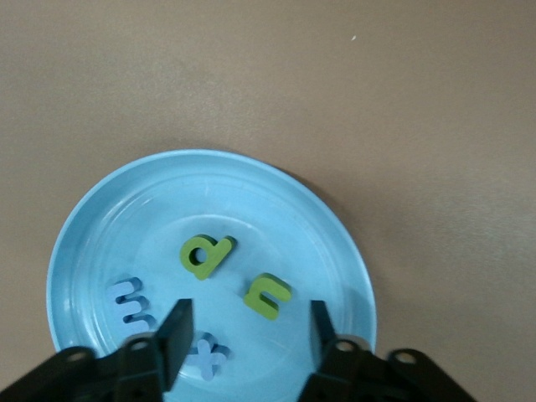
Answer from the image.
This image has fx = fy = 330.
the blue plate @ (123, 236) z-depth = 208 millimeters
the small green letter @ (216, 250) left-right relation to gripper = Left
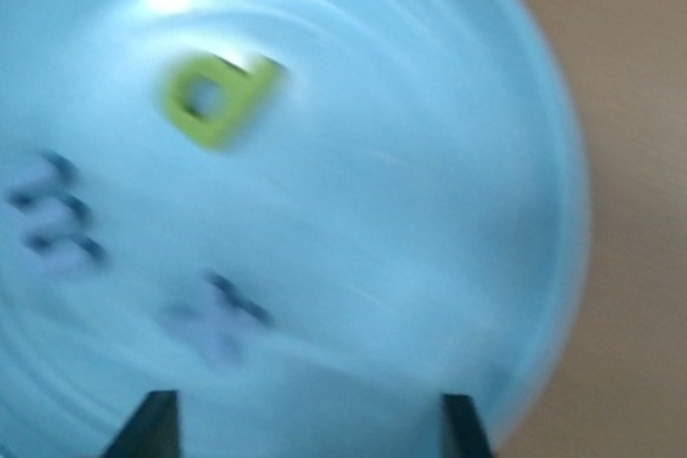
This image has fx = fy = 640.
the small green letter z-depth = 185 millimeters
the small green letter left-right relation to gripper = Left
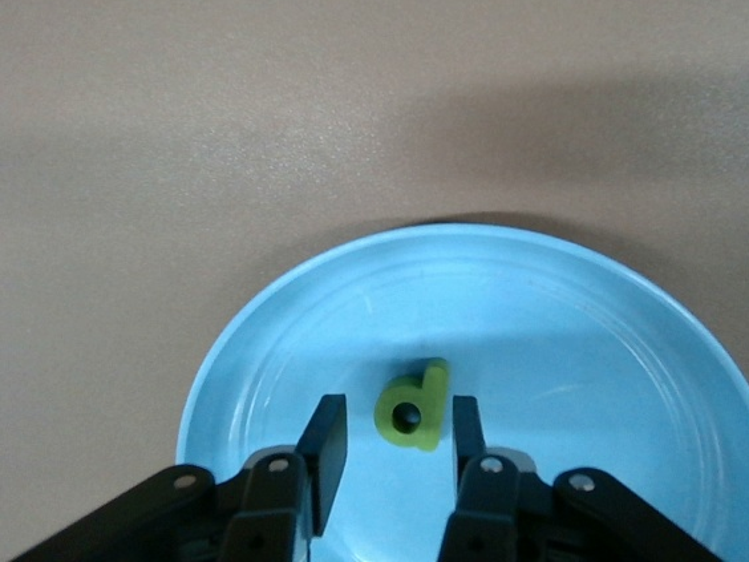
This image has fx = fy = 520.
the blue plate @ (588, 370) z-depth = 174 millimeters
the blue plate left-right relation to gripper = Right
